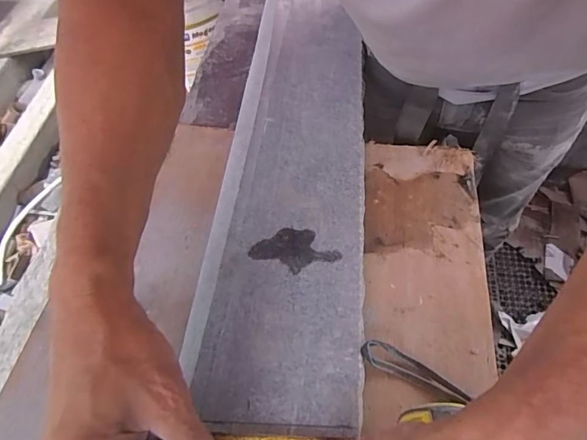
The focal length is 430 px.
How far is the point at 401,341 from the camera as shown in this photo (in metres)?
0.352

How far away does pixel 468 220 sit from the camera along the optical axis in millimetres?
409

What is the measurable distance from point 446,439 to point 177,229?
30.8 centimetres

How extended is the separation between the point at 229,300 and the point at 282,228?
8.0 centimetres

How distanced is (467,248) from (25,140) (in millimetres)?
2176

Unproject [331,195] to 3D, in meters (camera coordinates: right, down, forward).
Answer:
(0.037, -0.024, 0.414)

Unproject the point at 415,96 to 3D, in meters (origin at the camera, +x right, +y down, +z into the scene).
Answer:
(0.135, -0.137, 0.457)

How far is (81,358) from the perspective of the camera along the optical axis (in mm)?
246

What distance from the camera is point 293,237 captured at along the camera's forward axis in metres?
0.391

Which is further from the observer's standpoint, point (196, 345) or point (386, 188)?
point (386, 188)

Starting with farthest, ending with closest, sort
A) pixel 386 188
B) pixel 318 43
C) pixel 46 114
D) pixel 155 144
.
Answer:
pixel 46 114, pixel 318 43, pixel 386 188, pixel 155 144

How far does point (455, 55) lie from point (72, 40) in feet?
0.866

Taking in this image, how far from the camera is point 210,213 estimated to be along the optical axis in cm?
43.5

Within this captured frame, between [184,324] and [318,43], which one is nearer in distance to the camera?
[184,324]

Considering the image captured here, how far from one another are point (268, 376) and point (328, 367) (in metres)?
0.045

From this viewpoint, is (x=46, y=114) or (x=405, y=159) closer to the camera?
(x=405, y=159)

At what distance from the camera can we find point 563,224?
1.624m

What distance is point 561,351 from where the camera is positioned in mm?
180

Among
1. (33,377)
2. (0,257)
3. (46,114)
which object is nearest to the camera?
(33,377)

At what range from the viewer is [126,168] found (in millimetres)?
291

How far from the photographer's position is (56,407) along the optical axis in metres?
0.244

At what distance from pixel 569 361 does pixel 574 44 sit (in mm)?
204

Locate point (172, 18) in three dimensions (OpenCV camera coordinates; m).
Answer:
(-0.092, -0.154, 0.329)
